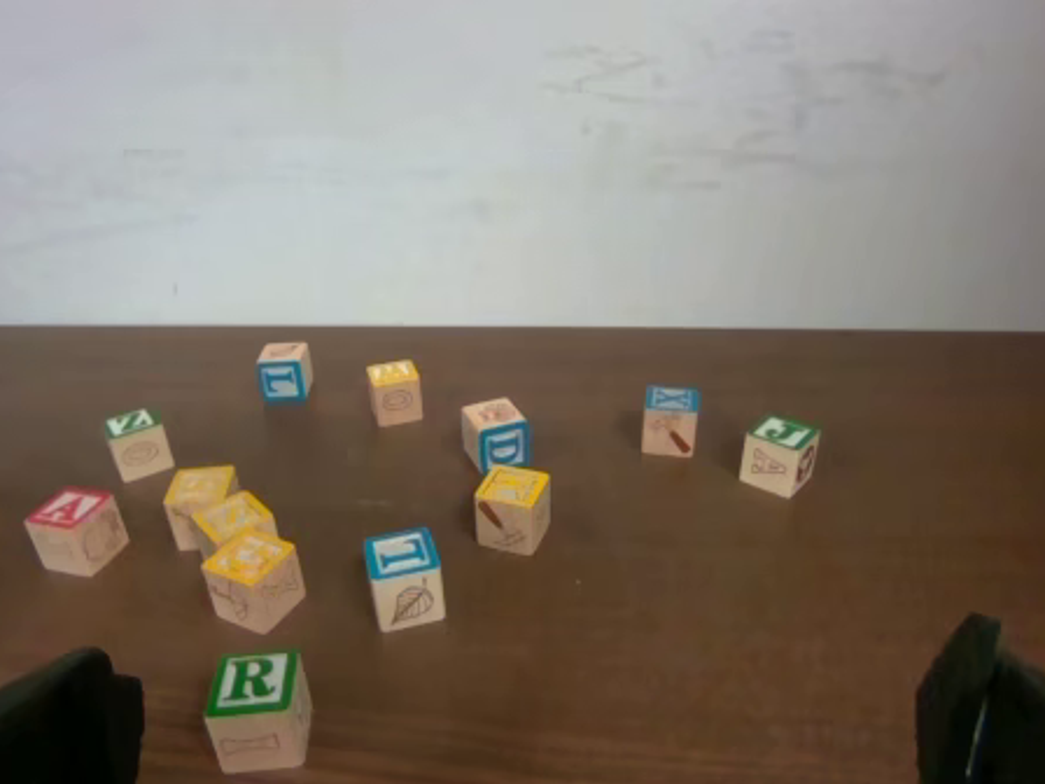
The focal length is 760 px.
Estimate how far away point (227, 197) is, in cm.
61.3
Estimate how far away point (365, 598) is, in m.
0.358
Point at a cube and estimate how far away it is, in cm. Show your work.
Location: (73, 526)
Edge pixels: (41, 562), (115, 501)
Size in pixels = √((115 − 41)² + (562 − 501)²) = 96 px
Real size ≈ 4.7 cm
Distance from the camera = focal length × real size / size in pixels = 760 × 4.7 / 96 = 37.2 cm
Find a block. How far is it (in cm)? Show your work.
Location: (260, 710)
Edge pixels: (252, 654), (264, 767)
Size in pixels = √((264 − 252)² + (767 − 654)²) = 114 px
Real size ≈ 4.1 cm
Distance from the camera = focal length × real size / size in pixels = 760 × 4.1 / 114 = 27.3 cm
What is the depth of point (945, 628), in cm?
32.8
